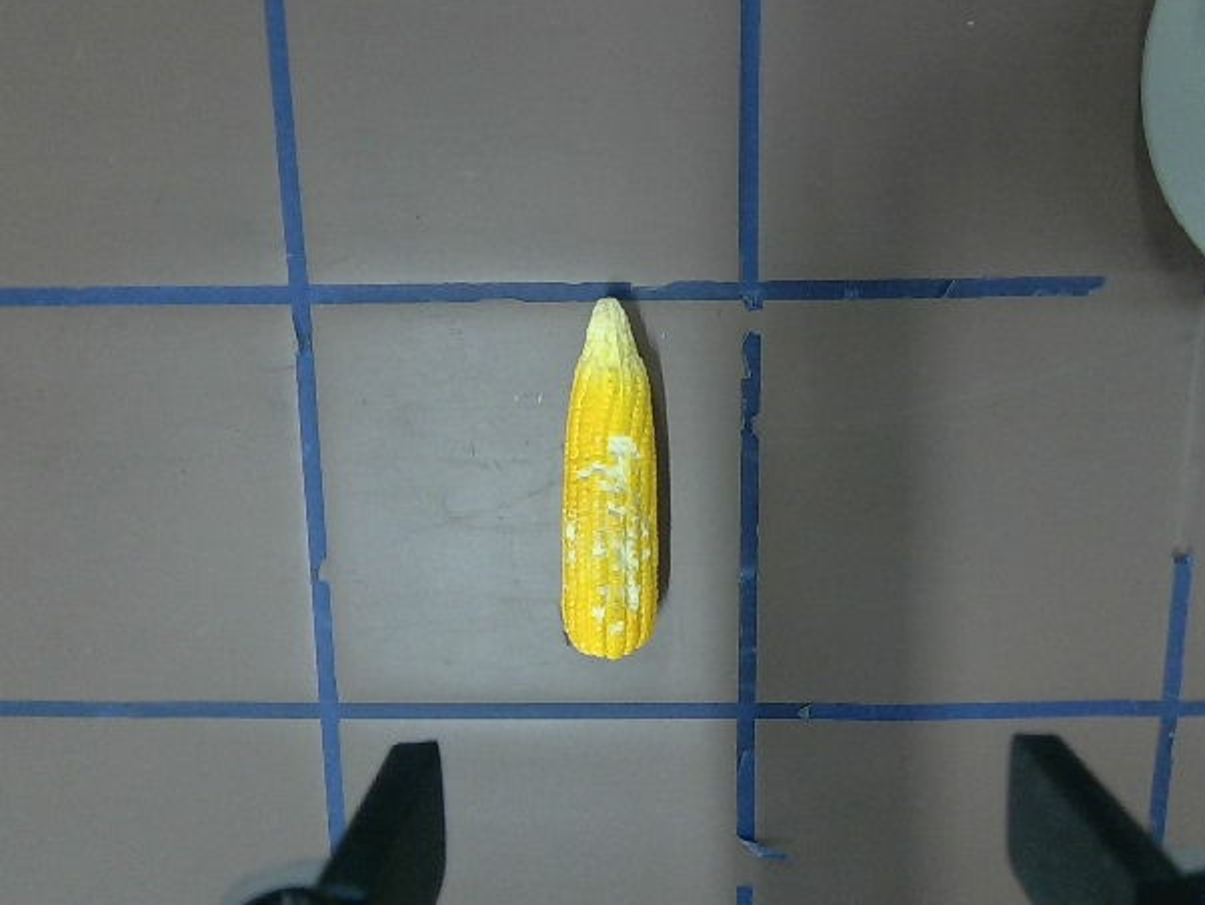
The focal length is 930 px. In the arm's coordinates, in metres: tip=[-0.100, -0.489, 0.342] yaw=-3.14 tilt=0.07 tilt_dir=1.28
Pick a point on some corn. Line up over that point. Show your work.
Corn: pixel (611, 465)
Going straight down, the gripper lands at: (682, 420)
Error right in the image ≈ -0.036 m
Error up in the image ≈ -0.015 m
Image right, in the arm's axes = (cos(yaw), sin(yaw)) = (cos(-3.14), sin(-3.14)) = (-1.000, -0.002)
Image up, in the arm's axes = (-sin(yaw), cos(yaw)) = (0.002, -1.000)
Move = error right · image right + error up · image up = -0.036 · (-1.000, -0.002) + (-0.015) · (0.002, -1.000) = (0.036, 0.015) m
New position = tip + move = (-0.100, -0.489) + (0.036, 0.015) = (-0.064, -0.474) m
Length of the move = √(0.036² + 0.015²) = 0.039 m
Already lined up (within 0.02 m)? 0.039 ≥ 0.02, so no
